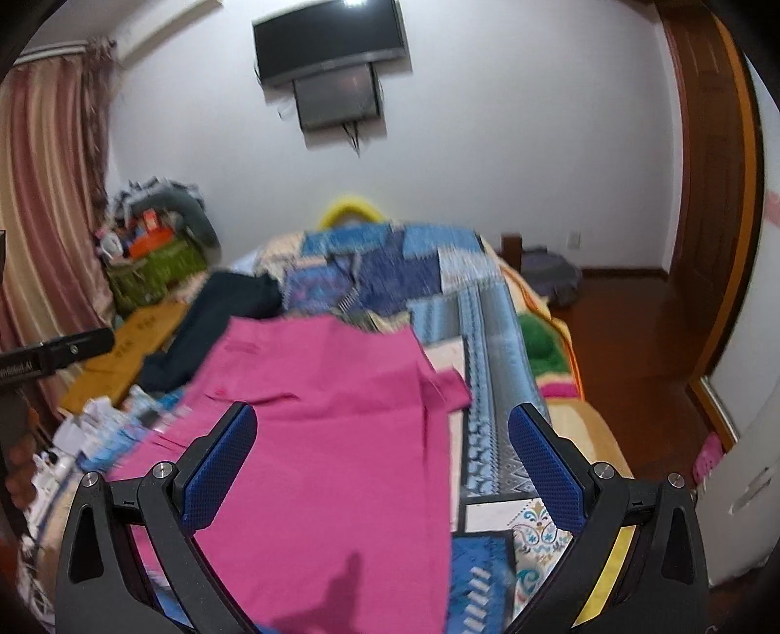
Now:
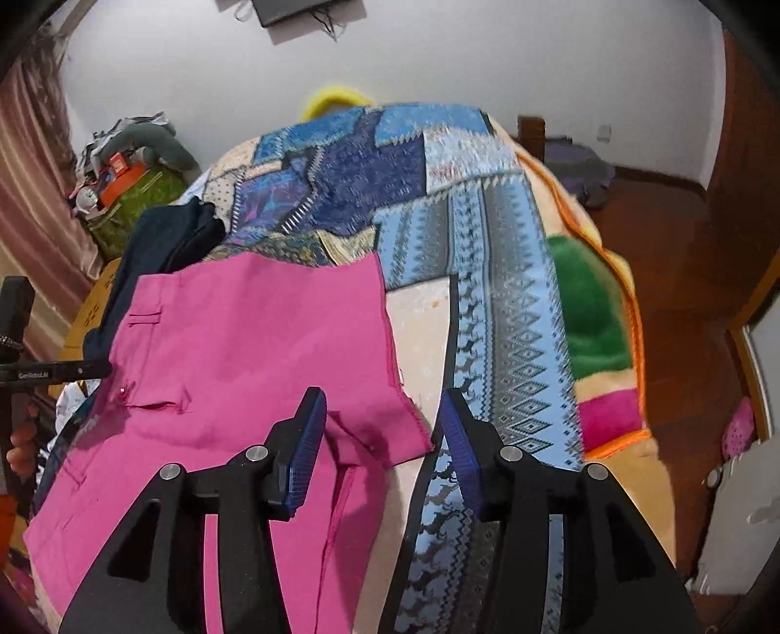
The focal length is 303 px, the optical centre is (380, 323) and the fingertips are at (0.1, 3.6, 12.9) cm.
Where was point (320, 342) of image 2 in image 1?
[382, 370]
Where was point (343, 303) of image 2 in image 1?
[396, 352]
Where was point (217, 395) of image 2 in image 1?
[313, 396]
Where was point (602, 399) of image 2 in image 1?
[551, 384]
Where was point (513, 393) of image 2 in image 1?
[504, 387]
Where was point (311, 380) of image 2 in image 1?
[379, 389]
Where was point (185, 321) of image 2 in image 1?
[280, 353]
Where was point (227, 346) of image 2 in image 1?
[320, 368]
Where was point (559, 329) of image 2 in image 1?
[525, 358]
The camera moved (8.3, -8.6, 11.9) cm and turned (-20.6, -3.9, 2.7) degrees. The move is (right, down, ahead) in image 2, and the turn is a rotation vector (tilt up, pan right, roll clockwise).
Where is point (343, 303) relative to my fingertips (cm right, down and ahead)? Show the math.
Match in image 1: (396, 352)
Lens distortion: small
Corrected for the turn = (396, 352) rotated by (20.6, 3.9, -2.7) degrees = (417, 240)
Shift in x = 417 - 343 = 74 px
Pixels from centre = 417 - 380 = 37 px
Depth = (focal length · move right - pixels from centre · move ahead) / shift = (303 · 8.3 - 37 · 11.9) / 74 = (2514.9 - 440.3) / 74 = 2074.6 / 74 = 28.0 cm
Right of the camera = (x - centre x) · depth / focal length = (343 - 380) · 28.0 / 303 = -3.4 cm
Down from the camera = (y - centre y) · depth / focal length = (303 - 323) · 28.0 / 303 = -1.8 cm
Offset = (right, down, depth) - fingertips = (-3.4, -1.8, 28.0) - (0.1, 3.6, 12.9) = (-3.5, -5.4, 15.1) cm
Between the fingers? no
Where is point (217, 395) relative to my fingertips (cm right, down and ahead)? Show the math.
Match in image 1: (313, 396)
Lens distortion: too large to triangulate
Estimated depth ≈ 21.1 cm
Right of the camera ≈ -13.1 cm
Down from the camera ≈ 5.8 cm
Offset = (right, down, depth) - fingertips = (-13.1, 5.8, 21.1) - (0.1, 3.6, 12.9) = (-13.2, 2.2, 8.2) cm
Between the fingers? no
